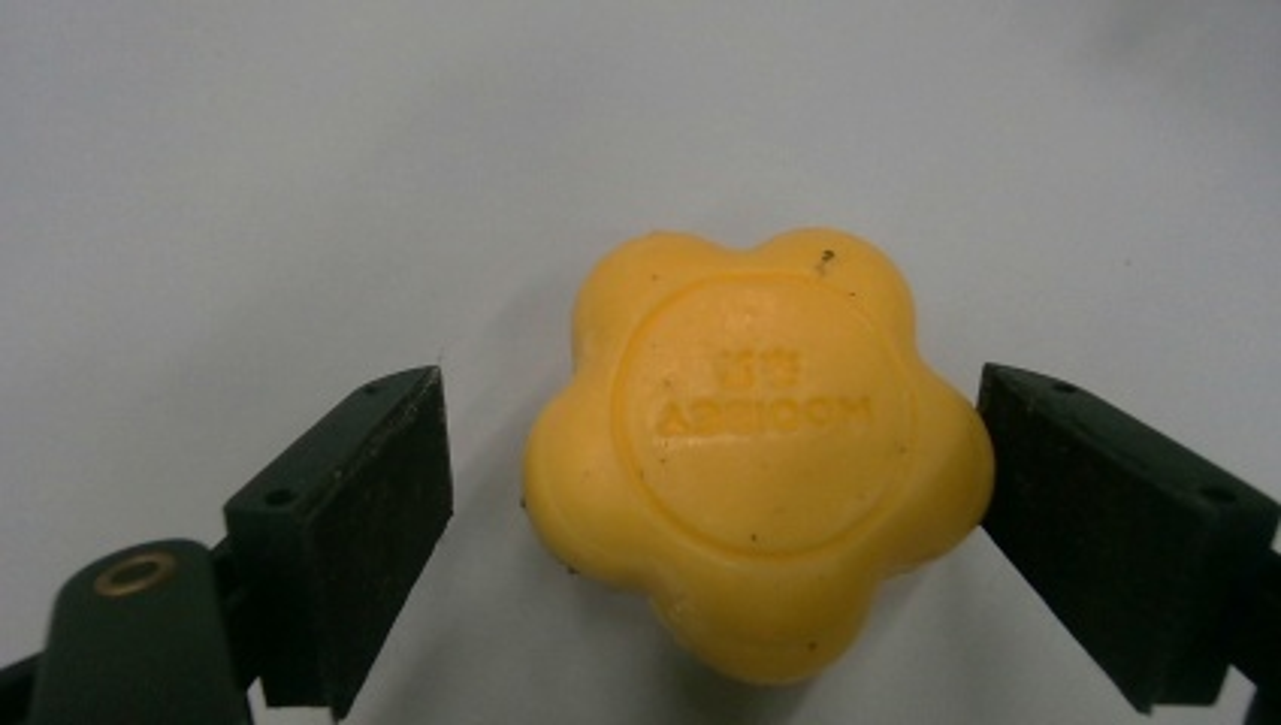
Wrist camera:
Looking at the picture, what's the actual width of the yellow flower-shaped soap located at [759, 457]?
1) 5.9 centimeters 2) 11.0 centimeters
1)
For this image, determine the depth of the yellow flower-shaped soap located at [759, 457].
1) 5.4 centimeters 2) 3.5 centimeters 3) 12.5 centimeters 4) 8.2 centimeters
4)
